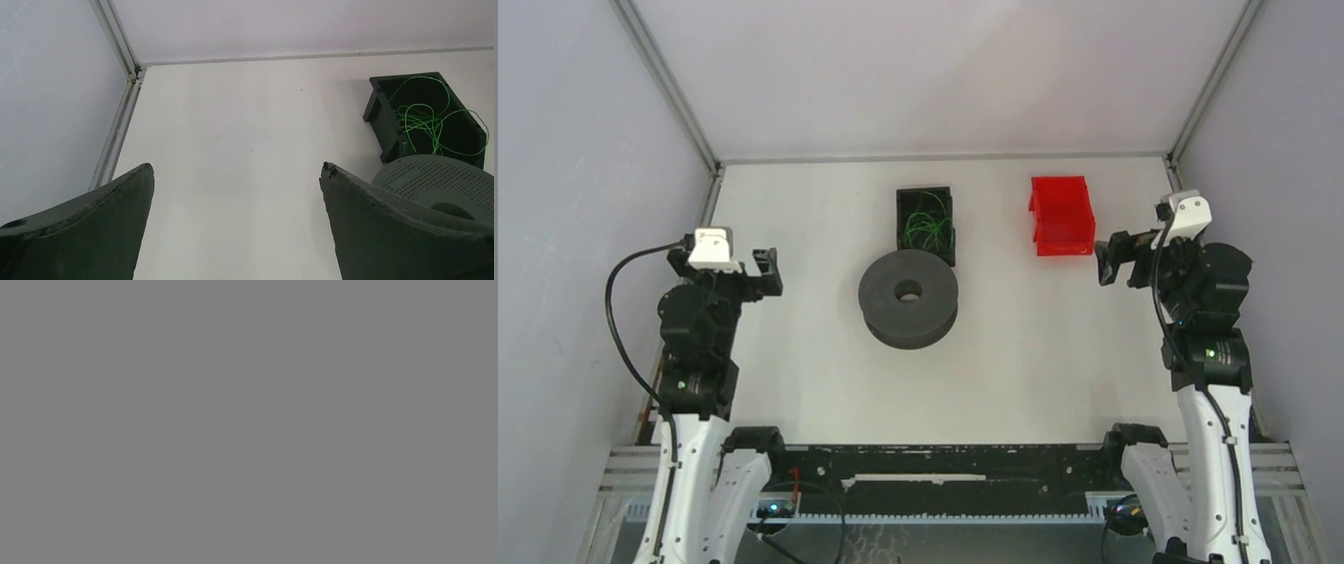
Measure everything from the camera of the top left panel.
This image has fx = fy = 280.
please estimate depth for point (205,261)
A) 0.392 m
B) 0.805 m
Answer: A
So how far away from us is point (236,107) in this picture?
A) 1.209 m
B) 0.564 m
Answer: B
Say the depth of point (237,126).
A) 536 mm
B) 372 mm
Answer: A
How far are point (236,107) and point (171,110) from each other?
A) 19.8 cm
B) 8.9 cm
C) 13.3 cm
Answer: C
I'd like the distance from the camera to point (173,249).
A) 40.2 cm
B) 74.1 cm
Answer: A
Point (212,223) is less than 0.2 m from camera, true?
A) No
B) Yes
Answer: A
